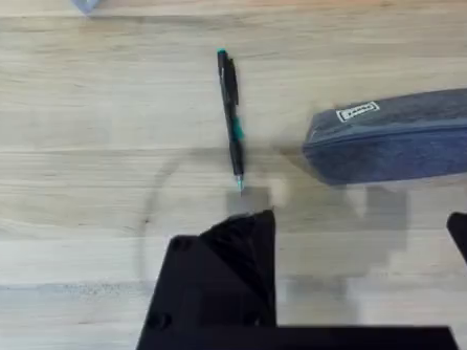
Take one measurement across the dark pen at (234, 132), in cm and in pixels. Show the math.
Physical size ≈ 14.3 cm
Edges: (223, 49), (243, 188)
Apparent size = √((243 − 223)² + (188 − 49)²) = 140 px
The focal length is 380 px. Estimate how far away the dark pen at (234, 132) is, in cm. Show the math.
Depth = focal length × physical size ÷ apparent size = 380 × 14.3 ÷ 140 = 38.8 cm
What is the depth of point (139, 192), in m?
0.399
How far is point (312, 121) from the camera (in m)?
0.387
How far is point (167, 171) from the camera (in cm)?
39.9
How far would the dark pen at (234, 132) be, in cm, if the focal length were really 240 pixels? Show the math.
Depth = focal length × physical size ÷ apparent size = 240 × 14.3 ÷ 140 = 24.5 cm
